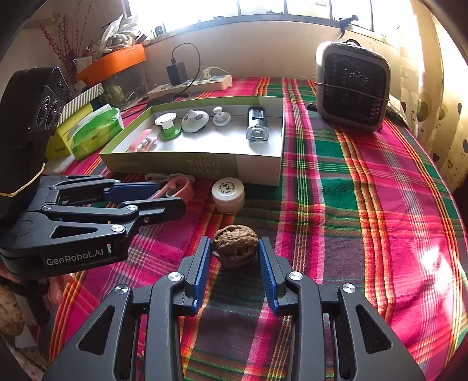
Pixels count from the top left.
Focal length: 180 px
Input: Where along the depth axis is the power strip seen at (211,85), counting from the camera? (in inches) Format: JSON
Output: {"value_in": 15.2}
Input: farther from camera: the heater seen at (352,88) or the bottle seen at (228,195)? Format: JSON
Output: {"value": "heater"}
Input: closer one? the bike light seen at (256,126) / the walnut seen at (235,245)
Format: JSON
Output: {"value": "walnut"}
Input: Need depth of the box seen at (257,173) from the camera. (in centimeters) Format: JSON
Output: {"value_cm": 15.9}
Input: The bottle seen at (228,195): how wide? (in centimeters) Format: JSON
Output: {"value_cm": 2.6}
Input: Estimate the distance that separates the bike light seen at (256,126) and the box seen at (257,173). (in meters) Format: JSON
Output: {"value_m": 0.075}
